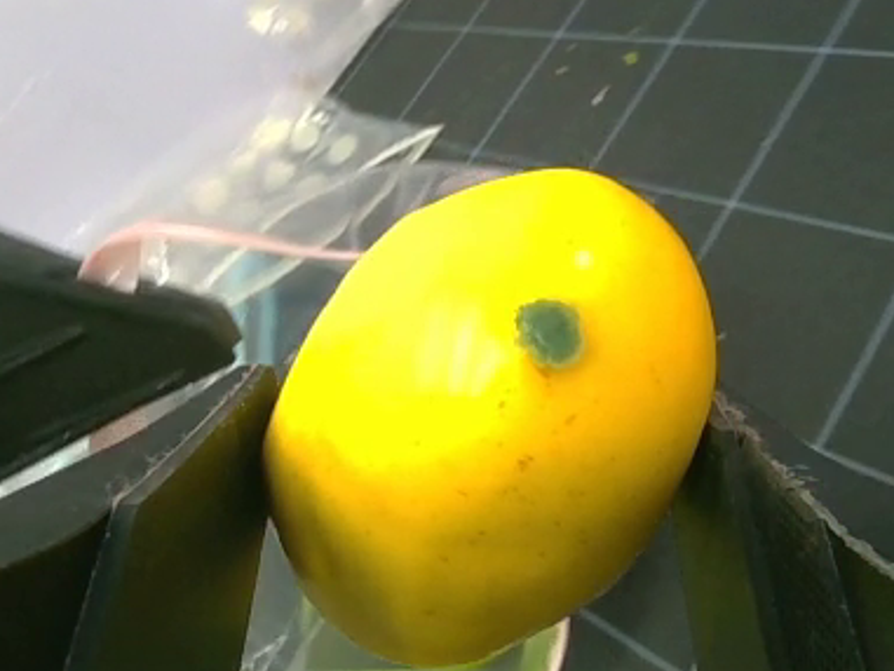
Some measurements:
### What depth does the camera see the yellow fruit at?
[A] 31 centimeters [B] 17 centimeters [C] 55 centimeters [D] 10 centimeters
D

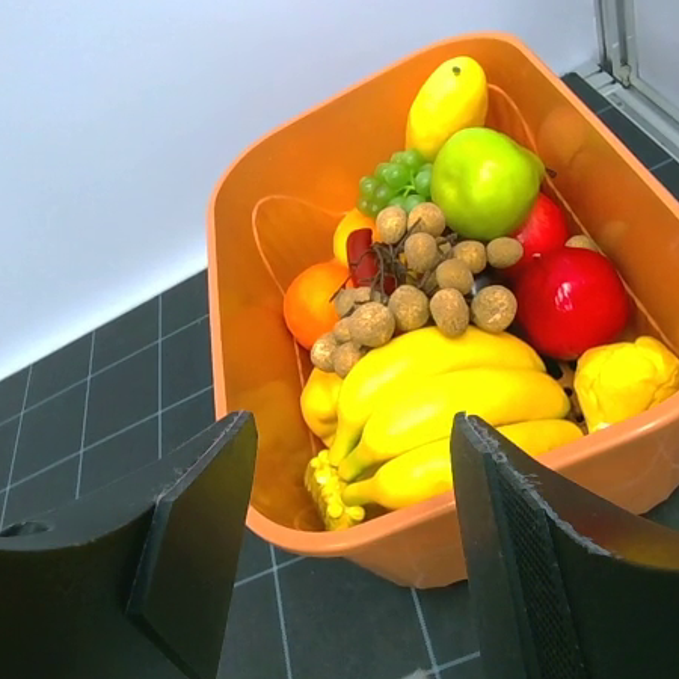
### What depth does the camera see the food seen at (488, 177) at?
[A] 12 centimeters [B] 37 centimeters [C] 21 centimeters
B

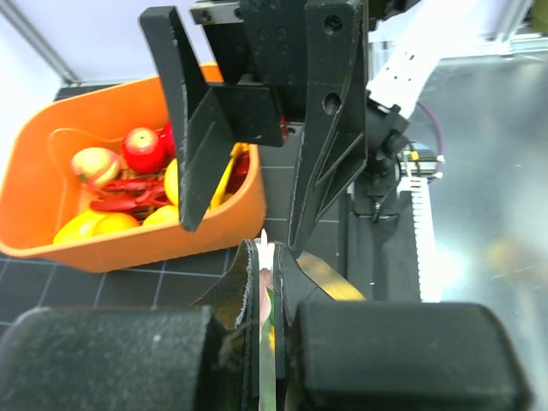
### What depth does the camera see the yellow fruit seen at (116, 222) at?
[A] 95 centimeters [B] 51 centimeters
B

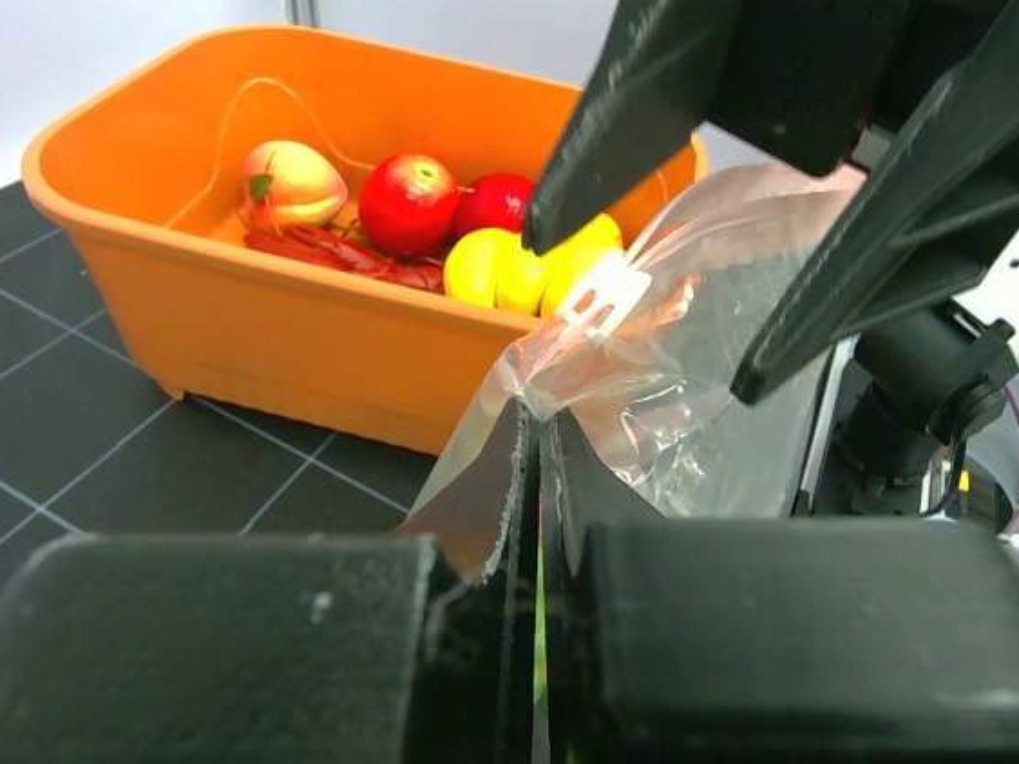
### What depth does the camera see the orange tub at?
[A] 39 centimeters [B] 22 centimeters
A

